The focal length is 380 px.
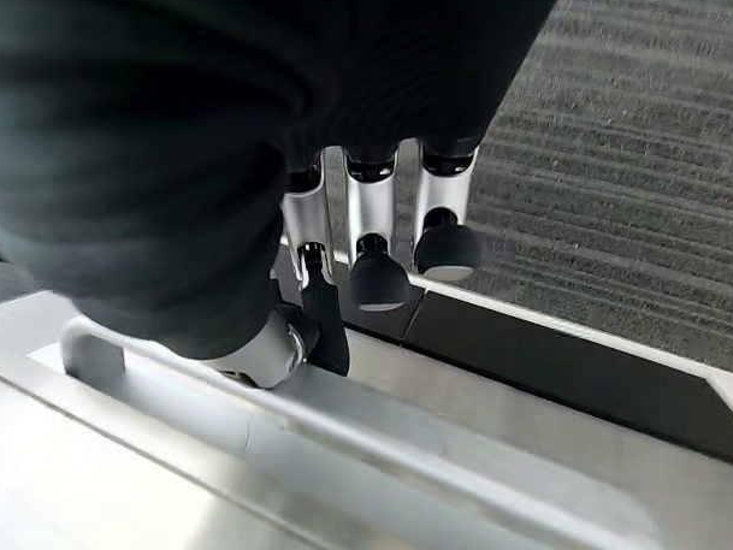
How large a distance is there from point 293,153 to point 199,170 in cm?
2.9

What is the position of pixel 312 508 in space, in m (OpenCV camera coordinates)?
(-0.019, 0.083, 0.130)

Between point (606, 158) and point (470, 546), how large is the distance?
0.492 m

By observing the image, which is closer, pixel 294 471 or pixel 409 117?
pixel 409 117

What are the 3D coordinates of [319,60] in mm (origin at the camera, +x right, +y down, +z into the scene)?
(-7, -31, 58)

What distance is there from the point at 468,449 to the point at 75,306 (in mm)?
115

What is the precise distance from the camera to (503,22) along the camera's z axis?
7.1 cm

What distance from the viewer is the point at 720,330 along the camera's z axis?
505mm

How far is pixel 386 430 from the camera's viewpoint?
115mm

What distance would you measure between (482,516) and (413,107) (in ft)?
0.359

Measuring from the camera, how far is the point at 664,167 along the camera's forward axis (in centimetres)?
47.4

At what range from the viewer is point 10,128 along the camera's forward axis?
0.042m

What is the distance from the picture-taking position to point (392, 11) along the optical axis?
61 mm

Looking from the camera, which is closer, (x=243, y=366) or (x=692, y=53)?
(x=243, y=366)

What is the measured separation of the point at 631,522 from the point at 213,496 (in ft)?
0.455

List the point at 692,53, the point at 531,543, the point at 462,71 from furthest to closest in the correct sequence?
the point at 692,53 → the point at 531,543 → the point at 462,71

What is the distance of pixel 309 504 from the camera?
131 millimetres

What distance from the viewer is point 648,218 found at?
1.616ft

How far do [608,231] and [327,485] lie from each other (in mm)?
507

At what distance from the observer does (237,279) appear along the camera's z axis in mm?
71

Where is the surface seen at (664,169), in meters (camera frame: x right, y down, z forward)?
(0.347, -0.122, 0.475)

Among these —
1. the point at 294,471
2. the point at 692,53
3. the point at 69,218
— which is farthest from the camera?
the point at 692,53

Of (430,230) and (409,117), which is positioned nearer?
(409,117)
